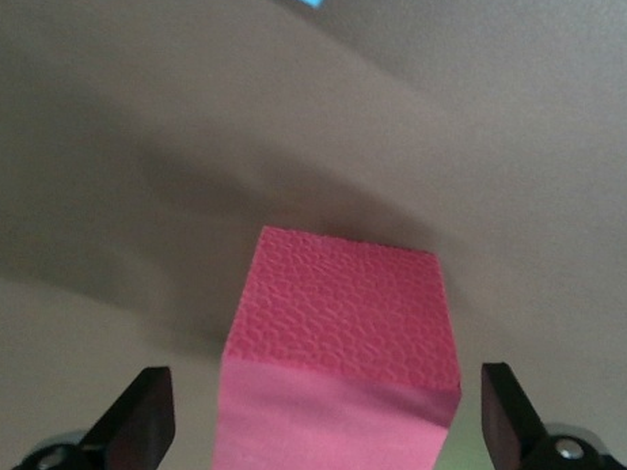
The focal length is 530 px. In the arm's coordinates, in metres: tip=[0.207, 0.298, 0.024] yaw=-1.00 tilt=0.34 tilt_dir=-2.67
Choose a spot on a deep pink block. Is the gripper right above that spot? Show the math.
Deep pink block: pixel (333, 397)
Spot straight below the gripper: (328, 371)
Offset right in the picture ~ 0.005 m
Offset up in the picture ~ 0.024 m, ignoring height (the point only appears below the landing spot because of the viewpoint)
Picture right, in the arm's axes = (cos(yaw), sin(yaw)) = (cos(-1.00), sin(-1.00)) = (0.540, -0.841)
Picture up, in the arm's axes = (-sin(yaw), cos(yaw)) = (0.841, 0.540)
Move = offset right * picture right + offset up * picture up = 0.005 * (0.540, -0.841) + 0.024 * (0.841, 0.540) = (0.023, 0.009) m
Goal = tip + move = (0.207, 0.298) + (0.023, 0.009) = (0.230, 0.307) m
Distance to move = sqrt(0.023**2 + 0.009**2) = 0.025 m
Lined up (within 0.02 m)? 0.025 >= 0.02, so no
